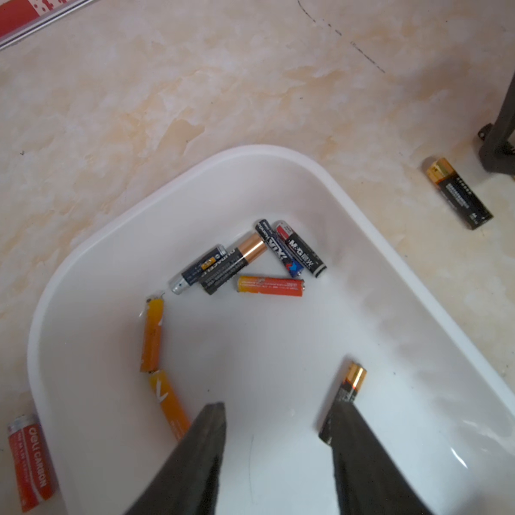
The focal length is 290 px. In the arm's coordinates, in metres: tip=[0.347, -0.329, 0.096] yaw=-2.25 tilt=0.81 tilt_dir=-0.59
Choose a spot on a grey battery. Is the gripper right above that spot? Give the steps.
Grey battery: at (189, 276)
Where the gripper would land: (287, 393)
Gap right in the image ≈ -0.062 m
Gap up in the image ≈ 0.068 m
Image right, in the arm's axes = (cos(yaw), sin(yaw)) = (cos(-2.25), sin(-2.25)) = (-0.628, -0.778)
Image up, in the arm's axes = (-sin(yaw), cos(yaw)) = (0.778, -0.628)
Move = gap right × image right + gap up × image up = -0.062 × (-0.628, -0.778) + 0.068 × (0.778, -0.628) = (0.092, 0.006) m
Goal = tip + move = (0.347, -0.329) + (0.092, 0.006) = (0.439, -0.323) m
Distance to move = √(0.092² + 0.006²) = 0.092 m
Lined up (within 0.02 m)? 0.092 ≥ 0.02, so no
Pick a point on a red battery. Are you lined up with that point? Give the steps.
Red battery: at (32, 464)
Where the gripper would land: (287, 393)
Gap right in the image ≈ -0.152 m
Gap up in the image ≈ -0.036 m
Image right, in the arm's axes = (cos(yaw), sin(yaw)) = (cos(-2.25), sin(-2.25)) = (-0.628, -0.778)
Image up, in the arm's axes = (-sin(yaw), cos(yaw)) = (0.778, -0.628)
Move = gap right × image right + gap up × image up = -0.152 × (-0.628, -0.778) + (-0.036) × (0.778, -0.628) = (0.067, 0.141) m
Goal = tip + move = (0.347, -0.329) + (0.067, 0.141) = (0.414, -0.188) m
Distance to move = √(0.067² + 0.141²) = 0.156 m
Lined up (within 0.02 m)? 0.156 ≥ 0.02, so no
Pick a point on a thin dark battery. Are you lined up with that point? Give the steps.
Thin dark battery: at (441, 172)
Where the gripper would land: (287, 393)
Gap right in the image ≈ 0.108 m
Gap up in the image ≈ 0.129 m
Image right, in the arm's axes = (cos(yaw), sin(yaw)) = (cos(-2.25), sin(-2.25)) = (-0.628, -0.778)
Image up, in the arm's axes = (-sin(yaw), cos(yaw)) = (0.778, -0.628)
Move = gap right × image right + gap up × image up = 0.108 × (-0.628, -0.778) + 0.129 × (0.778, -0.628) = (0.033, -0.165) m
Goal = tip + move = (0.347, -0.329) + (0.033, -0.165) = (0.380, -0.494) m
Distance to move = √(0.033² + (-0.165)²) = 0.168 m
Lined up (within 0.02 m)? 0.168 ≥ 0.02, so no
